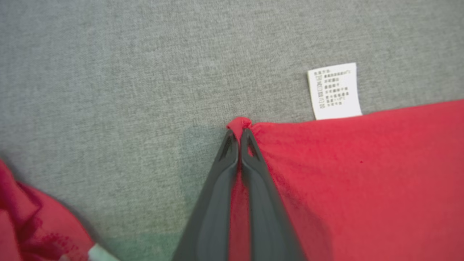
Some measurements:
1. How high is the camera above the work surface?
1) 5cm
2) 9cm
2)
